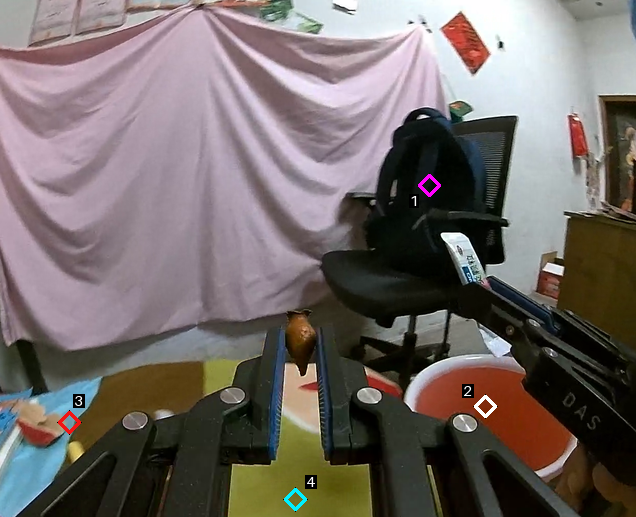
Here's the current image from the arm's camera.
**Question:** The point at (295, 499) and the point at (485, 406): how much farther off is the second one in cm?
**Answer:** 25.1

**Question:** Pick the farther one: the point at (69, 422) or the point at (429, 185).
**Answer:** point at (429, 185)

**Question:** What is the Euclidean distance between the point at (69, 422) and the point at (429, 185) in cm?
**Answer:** 82.8

